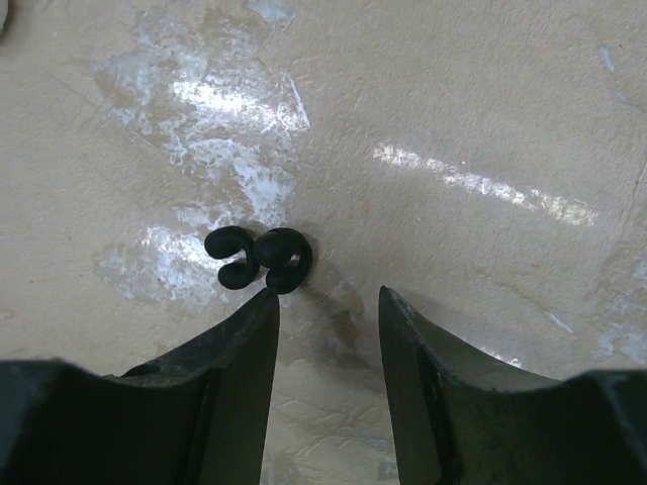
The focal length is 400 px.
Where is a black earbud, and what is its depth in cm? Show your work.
Pixel: (225, 241)
Endpoints: (221, 227), (246, 285)
Size in the image = sqrt((246 - 221)^2 + (285 - 227)^2) = 63 px
Real size ≈ 2.6 cm
Depth = focal length * real size / size in the image = 400 * 2.6 / 63 = 16.5 cm
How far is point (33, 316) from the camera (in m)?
0.192
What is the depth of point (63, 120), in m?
0.177
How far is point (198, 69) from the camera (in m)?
0.164
